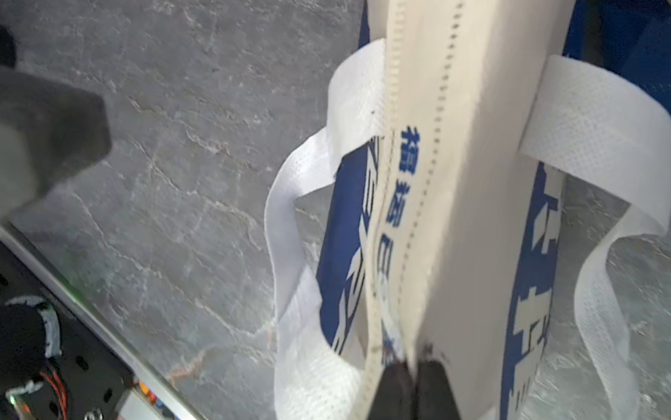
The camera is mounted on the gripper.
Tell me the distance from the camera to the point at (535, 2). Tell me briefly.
0.089 meters, roughly.

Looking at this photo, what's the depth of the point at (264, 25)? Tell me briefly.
Around 0.414 meters.

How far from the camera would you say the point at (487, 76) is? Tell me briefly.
It's roughly 0.087 meters from the lens.

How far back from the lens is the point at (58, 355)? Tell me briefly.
It's roughly 0.474 meters from the lens.

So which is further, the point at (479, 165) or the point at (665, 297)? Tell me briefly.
The farther one is the point at (665, 297).

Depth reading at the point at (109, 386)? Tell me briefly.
That's 0.456 meters.

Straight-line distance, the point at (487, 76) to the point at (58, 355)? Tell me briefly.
roughly 0.477 meters

